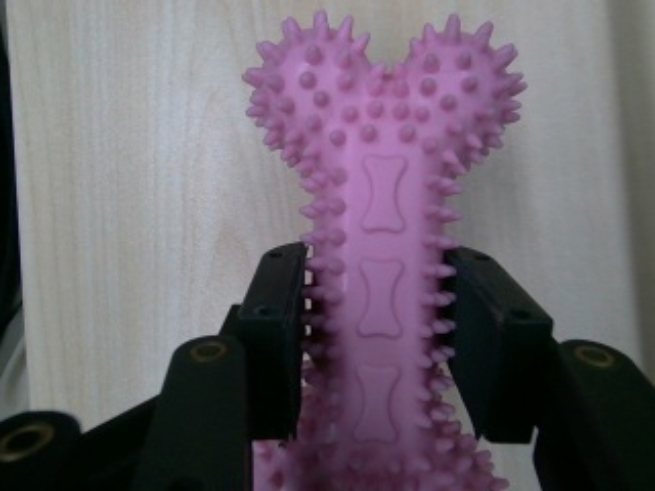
What depth does the camera see the point at (457, 91) at? [cm]
7.4 cm.

How far is the point at (324, 430) from me, looking through this camera? [cm]
7.4 cm.

What's the camera depth reading for the point at (115, 330)? [cm]
14.2 cm.

Is the point at (459, 340) nearer the camera than the point at (283, 236), or is it the reverse?
The point at (459, 340).

Is the point at (76, 404) more than 10 cm from where the picture was taken?
Yes.

Estimate the camera's range to the point at (330, 287). [cm]
7.6 cm.

